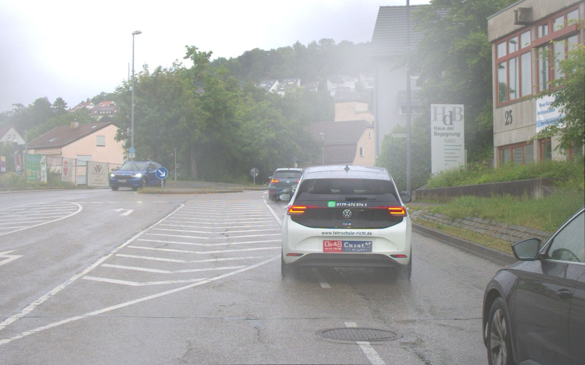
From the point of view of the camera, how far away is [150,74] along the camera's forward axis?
2816 inches

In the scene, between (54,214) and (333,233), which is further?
(54,214)

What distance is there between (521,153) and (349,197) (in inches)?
1017

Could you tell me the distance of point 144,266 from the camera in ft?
51.6

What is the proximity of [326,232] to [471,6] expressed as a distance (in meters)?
31.5

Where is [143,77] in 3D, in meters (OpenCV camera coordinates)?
(-9.87, -6.80, 70.31)

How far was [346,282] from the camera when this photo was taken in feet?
44.2

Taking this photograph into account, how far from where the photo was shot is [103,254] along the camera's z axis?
17641 mm

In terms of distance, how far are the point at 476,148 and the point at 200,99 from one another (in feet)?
81.0

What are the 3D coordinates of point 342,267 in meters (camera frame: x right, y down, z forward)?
(0.65, 1.12, 13.24)

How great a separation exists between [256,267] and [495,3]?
29.7 meters

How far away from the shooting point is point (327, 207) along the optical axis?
13.3 meters

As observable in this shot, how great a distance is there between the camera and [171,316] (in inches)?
416

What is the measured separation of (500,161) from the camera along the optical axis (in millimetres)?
39694

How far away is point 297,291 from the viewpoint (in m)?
13.1

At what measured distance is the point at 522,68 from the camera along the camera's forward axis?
126ft

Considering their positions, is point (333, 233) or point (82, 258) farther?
point (82, 258)

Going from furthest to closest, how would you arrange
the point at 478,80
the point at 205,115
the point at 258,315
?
the point at 205,115, the point at 478,80, the point at 258,315

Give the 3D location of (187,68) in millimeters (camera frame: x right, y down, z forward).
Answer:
(-7217, -7623, 72853)

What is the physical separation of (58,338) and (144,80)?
2449 inches

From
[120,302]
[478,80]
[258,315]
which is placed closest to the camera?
[258,315]

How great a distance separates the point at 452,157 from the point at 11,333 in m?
32.3

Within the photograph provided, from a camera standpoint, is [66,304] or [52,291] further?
[52,291]
